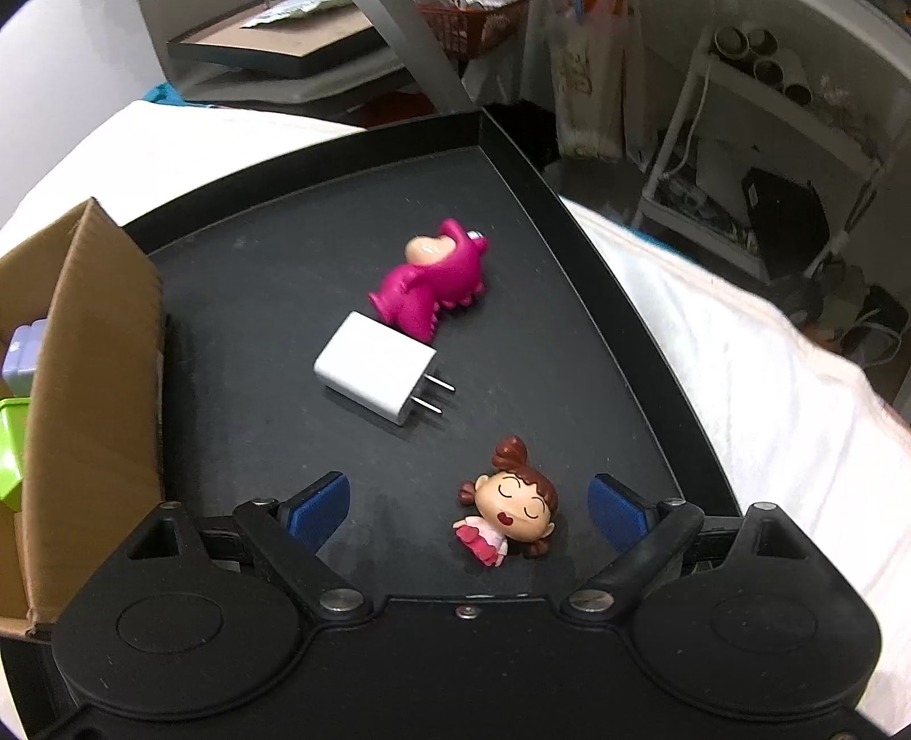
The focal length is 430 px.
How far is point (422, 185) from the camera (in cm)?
25.4
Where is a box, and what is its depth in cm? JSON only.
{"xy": [115, 481], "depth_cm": 11.5}
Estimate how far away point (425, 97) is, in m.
0.623
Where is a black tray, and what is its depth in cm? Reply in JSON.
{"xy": [267, 255], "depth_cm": 22.7}
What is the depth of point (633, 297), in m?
0.213
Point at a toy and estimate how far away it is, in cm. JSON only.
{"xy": [513, 499], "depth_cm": 14.7}
